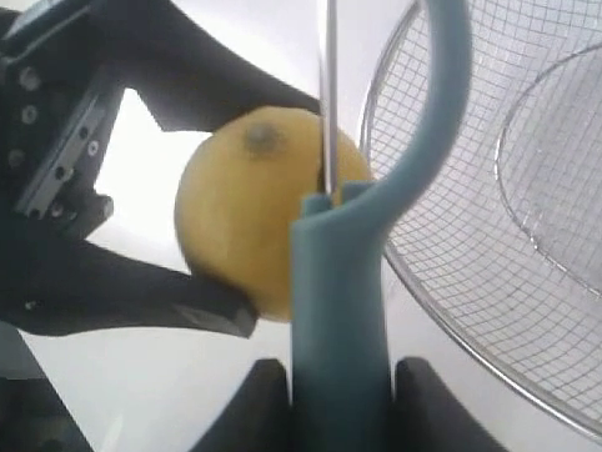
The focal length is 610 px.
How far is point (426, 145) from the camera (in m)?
0.107
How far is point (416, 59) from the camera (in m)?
0.360
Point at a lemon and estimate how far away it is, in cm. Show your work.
Location: (245, 182)
Edge pixels: (227, 284), (263, 108)
Span in the image = √((263 − 227)² + (284 − 108)²) = 180 px
Real span ≈ 4.6 cm
Depth = focal length × real span / span in the image = 610 × 4.6 / 180 = 15.6 cm
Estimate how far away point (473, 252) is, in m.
0.332
